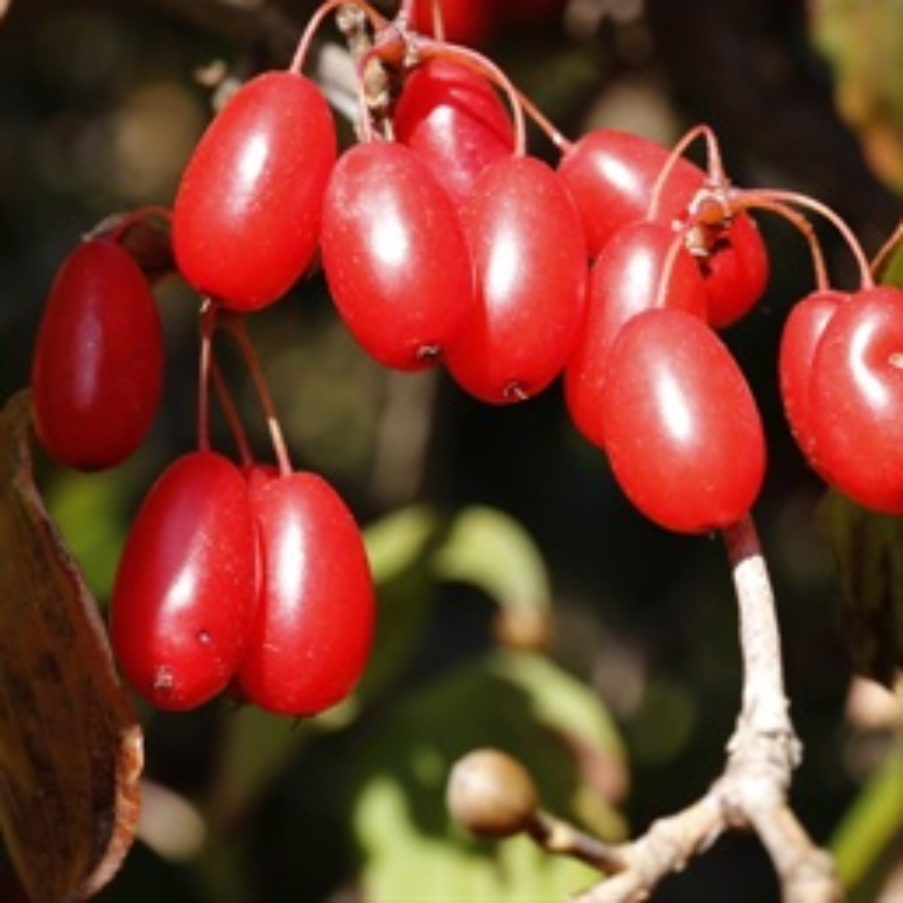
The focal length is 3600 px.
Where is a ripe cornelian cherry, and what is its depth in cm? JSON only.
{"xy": [187, 586], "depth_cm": 20.1}
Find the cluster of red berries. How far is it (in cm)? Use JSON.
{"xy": [460, 309], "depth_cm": 19.9}
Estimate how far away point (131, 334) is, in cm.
20.7
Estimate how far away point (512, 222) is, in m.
0.20
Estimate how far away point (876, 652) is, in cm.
24.0
